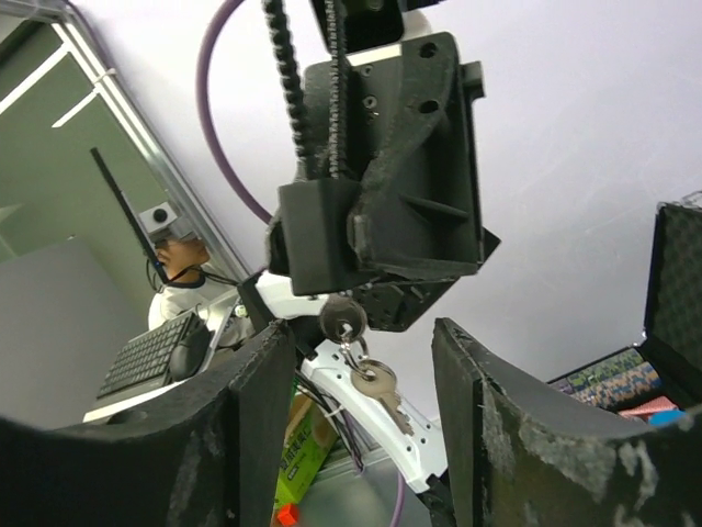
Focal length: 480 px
Input: Now find how far point (71, 114) is from point (24, 399). Use metres. Number only.
Output: 1.427
Input: How far away does point (167, 137) sit from the point where this was shot in metres? Number only.
Output: 0.782
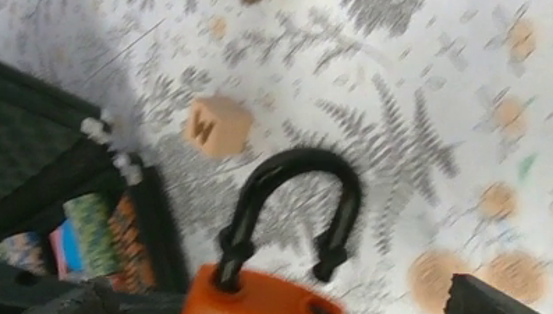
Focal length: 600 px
Input: Now find how far point (35, 196) is from point (251, 279). Use metres. Number only.
Output: 0.443
Input: How far away does point (35, 196) sit from the point where this was shot in metres? Number only.
Output: 0.545
